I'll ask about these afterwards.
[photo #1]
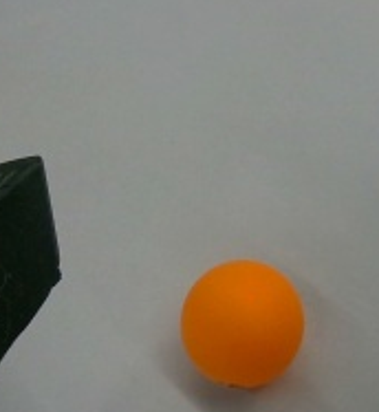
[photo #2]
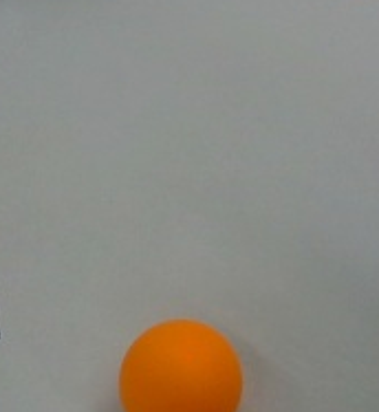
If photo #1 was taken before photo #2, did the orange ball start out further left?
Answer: no
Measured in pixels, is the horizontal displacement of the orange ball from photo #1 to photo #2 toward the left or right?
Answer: left
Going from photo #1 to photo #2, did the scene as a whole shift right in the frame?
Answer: no
